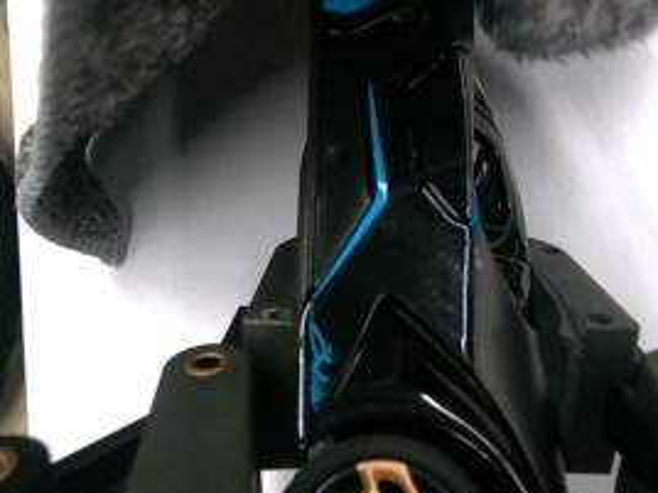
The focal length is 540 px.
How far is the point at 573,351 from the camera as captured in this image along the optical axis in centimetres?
7.6

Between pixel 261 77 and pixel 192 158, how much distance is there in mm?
31

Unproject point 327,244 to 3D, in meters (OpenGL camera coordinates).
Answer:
(0.000, 0.000, -0.080)

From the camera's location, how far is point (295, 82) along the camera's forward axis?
0.490 ft

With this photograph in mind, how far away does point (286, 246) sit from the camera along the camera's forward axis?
10.2cm

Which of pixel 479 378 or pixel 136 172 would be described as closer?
pixel 479 378

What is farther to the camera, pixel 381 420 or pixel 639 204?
pixel 639 204

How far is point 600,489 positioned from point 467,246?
47mm

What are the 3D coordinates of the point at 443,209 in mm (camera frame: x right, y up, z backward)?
(17, 5, -78)

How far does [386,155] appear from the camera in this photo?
8.3 centimetres

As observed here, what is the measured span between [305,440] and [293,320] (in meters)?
0.017

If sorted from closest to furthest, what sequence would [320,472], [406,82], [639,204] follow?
1. [320,472]
2. [406,82]
3. [639,204]

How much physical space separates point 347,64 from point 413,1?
1.7cm

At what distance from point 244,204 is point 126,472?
81 millimetres

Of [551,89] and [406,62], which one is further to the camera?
[551,89]

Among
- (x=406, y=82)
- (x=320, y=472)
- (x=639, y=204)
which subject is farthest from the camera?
(x=639, y=204)

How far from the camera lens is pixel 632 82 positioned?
0.461 ft

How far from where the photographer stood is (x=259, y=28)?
0.524 ft

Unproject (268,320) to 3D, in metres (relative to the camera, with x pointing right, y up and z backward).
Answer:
(-0.009, -0.011, -0.078)

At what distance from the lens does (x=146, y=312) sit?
13.1 centimetres

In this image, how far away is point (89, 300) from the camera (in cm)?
13.3

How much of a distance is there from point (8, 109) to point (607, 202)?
289 millimetres

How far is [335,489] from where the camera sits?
0.062 meters
